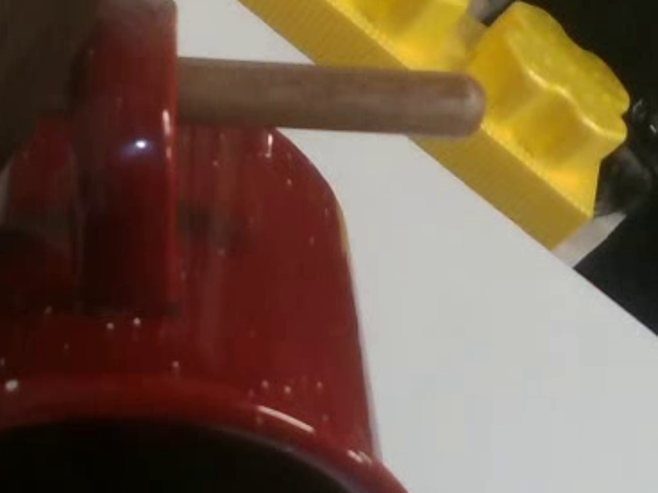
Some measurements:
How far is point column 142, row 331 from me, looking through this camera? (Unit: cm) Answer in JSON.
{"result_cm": 15.1}
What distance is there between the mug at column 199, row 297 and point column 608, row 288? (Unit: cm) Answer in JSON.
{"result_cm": 95.0}
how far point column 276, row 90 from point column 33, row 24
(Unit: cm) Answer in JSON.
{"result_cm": 3.5}
